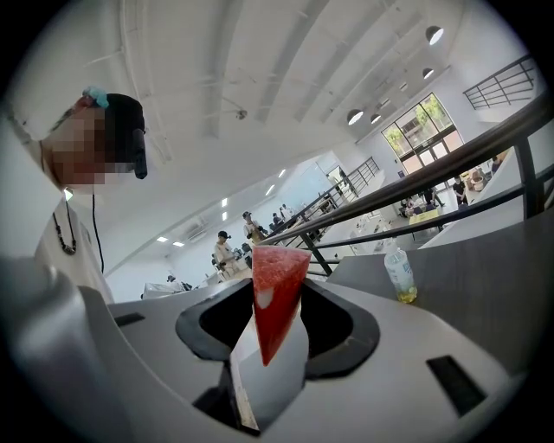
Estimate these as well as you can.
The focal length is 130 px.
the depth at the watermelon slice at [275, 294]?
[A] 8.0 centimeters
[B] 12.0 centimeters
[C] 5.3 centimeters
A
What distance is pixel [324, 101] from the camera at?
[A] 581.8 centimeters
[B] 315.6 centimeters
B
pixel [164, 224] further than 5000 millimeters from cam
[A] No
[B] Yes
A
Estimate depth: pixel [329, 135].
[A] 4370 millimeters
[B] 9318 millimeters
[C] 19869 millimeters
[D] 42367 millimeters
A
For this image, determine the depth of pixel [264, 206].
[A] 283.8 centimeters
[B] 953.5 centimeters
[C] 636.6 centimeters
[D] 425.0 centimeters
C
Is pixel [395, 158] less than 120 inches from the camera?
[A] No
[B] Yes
A
